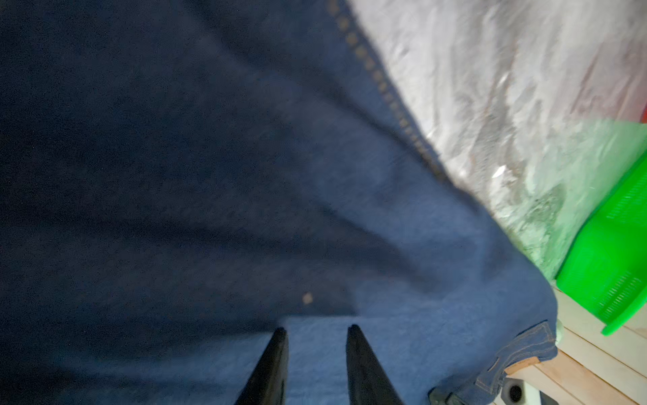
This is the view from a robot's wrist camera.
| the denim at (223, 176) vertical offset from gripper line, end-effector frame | up: 65 mm |
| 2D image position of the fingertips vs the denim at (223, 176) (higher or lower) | lower |
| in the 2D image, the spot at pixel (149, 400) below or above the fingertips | below |
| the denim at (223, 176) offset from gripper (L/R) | left: 28 mm |
